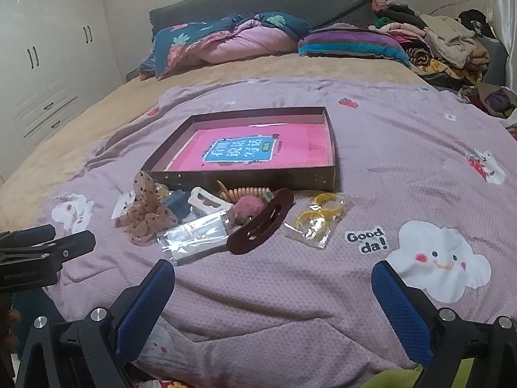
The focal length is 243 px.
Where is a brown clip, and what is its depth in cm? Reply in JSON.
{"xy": [261, 227], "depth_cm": 28.1}
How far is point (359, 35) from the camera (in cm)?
105.8
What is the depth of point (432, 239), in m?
0.240
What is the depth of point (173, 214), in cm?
28.4
